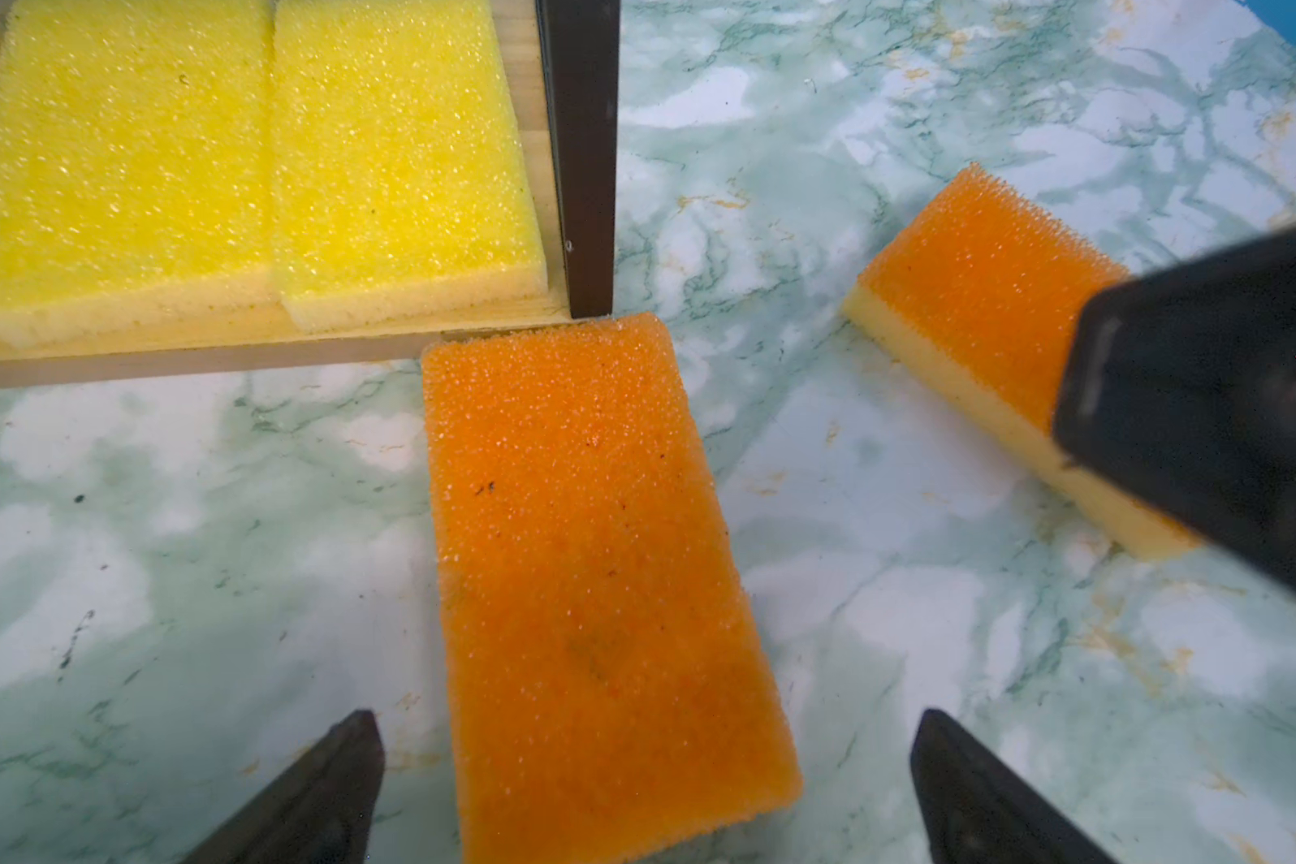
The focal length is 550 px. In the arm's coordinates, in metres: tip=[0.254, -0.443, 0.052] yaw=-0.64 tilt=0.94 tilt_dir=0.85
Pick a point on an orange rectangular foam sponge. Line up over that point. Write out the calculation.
Orange rectangular foam sponge: at (623, 742)
Going straight down, the gripper lands at: (629, 738)
Gap right in the image ≈ -0.002 m
Gap up in the image ≈ -0.001 m
Image right, in the arm's axes = (cos(yaw), sin(yaw)) = (cos(-0.64), sin(-0.64)) = (0.802, -0.597)
Image up, in the arm's axes = (-sin(yaw), cos(yaw)) = (0.597, 0.802)
Move = gap right × image right + gap up × image up = -0.002 × (0.802, -0.597) + (-0.001) × (0.597, 0.802) = (-0.002, 0.000) m
Goal = tip + move = (0.254, -0.443) + (-0.002, 0.000) = (0.252, -0.443) m
Distance to move = √((-0.002)² + 0.000²) = 0.002 m
Lined up before the move (within 0.02 m)? 0.002 < 0.02, so yes
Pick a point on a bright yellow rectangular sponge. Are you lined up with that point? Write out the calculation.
Bright yellow rectangular sponge: at (114, 218)
Going straight down, the gripper lands at: (629, 738)
Gap right in the image ≈ -0.133 m
Gap up in the image ≈ 0.109 m
Image right, in the arm's axes = (cos(yaw), sin(yaw)) = (cos(-0.64), sin(-0.64)) = (0.802, -0.597)
Image up, in the arm's axes = (-sin(yaw), cos(yaw)) = (0.597, 0.802)
Move = gap right × image right + gap up × image up = -0.133 × (0.802, -0.597) + 0.109 × (0.597, 0.802) = (-0.042, 0.167) m
Goal = tip + move = (0.254, -0.443) + (-0.042, 0.167) = (0.212, -0.276) m
Distance to move = √((-0.042)² + 0.167²) = 0.172 m
Lined up (within 0.02 m)? 0.172 ≥ 0.02, so no
